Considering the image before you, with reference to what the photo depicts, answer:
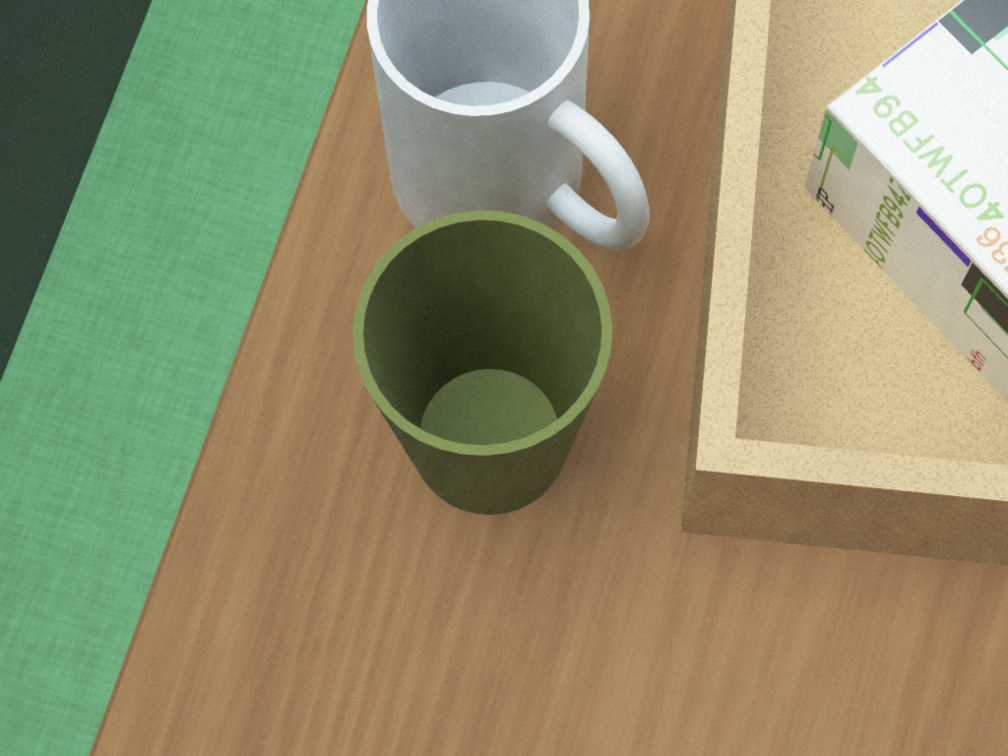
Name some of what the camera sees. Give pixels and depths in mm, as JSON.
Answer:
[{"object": "mug", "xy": [501, 138], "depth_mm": 686}]

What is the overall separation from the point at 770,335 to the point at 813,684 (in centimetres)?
11.7

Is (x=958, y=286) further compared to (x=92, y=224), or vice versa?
(x=92, y=224)

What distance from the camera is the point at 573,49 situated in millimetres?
675

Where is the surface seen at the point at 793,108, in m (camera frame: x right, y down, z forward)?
(0.100, -0.093, 0.788)

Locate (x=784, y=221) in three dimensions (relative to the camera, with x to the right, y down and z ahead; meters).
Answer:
(0.095, -0.053, 0.775)

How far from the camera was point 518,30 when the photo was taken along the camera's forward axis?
750 millimetres

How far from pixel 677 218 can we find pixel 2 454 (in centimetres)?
82.4

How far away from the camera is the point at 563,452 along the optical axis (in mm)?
696

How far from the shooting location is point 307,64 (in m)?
1.583

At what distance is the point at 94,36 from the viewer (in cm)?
150.2

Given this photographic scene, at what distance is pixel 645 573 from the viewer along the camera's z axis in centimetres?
74.2

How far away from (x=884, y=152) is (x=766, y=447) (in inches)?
4.14

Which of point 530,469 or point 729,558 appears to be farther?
point 729,558

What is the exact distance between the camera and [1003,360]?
2.406 ft

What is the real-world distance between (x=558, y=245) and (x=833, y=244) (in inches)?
5.78

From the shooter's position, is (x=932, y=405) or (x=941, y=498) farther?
(x=932, y=405)

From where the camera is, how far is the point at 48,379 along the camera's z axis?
1515 mm
